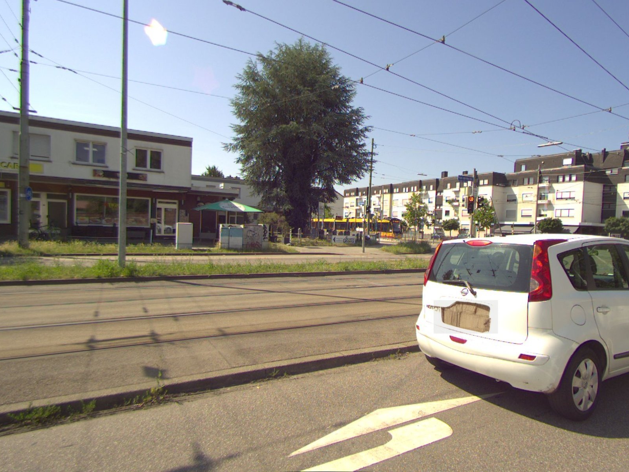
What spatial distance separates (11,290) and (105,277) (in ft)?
6.07

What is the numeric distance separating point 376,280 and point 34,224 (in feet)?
69.8

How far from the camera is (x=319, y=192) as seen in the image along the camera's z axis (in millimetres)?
39614

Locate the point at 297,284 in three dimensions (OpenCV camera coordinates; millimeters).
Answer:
(-425, 1172, 9775)

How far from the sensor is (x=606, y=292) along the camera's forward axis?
3477 millimetres

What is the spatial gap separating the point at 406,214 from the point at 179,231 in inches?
2384

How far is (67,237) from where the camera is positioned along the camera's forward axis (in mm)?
22802

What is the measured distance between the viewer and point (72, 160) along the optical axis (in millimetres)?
23818

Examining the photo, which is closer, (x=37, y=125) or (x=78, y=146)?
(x=37, y=125)

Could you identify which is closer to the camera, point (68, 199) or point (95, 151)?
point (68, 199)

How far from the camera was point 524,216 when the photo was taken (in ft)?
222

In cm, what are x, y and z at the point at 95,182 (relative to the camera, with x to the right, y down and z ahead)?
(-1343, -318, 2427)

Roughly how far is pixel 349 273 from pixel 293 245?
13906 millimetres

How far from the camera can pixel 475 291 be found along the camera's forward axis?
351cm

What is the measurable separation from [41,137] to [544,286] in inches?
1077

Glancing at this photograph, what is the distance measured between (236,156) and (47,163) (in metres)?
18.0

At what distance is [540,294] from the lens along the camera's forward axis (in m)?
3.18

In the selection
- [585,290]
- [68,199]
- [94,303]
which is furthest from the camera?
[68,199]

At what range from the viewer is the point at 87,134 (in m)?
24.1

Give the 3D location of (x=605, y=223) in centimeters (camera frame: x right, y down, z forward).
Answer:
(4395, -182, 5710)

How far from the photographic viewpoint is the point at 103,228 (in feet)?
85.0

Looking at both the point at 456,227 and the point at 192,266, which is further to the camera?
the point at 456,227

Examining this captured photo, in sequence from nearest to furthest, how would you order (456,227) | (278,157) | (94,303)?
(94,303), (278,157), (456,227)
